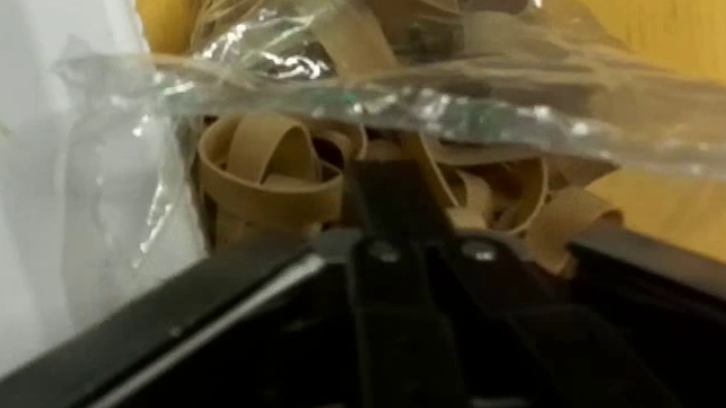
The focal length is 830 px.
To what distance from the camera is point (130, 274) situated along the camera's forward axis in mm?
194

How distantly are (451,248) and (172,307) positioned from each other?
0.044 meters

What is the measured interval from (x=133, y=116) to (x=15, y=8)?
36mm

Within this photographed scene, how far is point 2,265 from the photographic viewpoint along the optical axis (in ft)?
0.615

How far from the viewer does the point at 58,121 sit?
0.182m

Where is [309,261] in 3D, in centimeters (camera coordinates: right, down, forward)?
(-0.8, 0.8, 12.1)

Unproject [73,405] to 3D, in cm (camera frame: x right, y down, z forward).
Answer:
(-3.2, 2.2, 9.0)

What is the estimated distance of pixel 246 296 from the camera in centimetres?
11.2

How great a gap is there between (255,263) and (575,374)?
0.046m

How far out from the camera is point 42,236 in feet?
0.616

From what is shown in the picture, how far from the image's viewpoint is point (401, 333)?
3.96 inches

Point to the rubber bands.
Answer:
(270, 188)

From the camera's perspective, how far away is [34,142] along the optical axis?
182 mm

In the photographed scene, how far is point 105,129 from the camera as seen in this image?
0.184m

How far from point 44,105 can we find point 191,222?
44mm
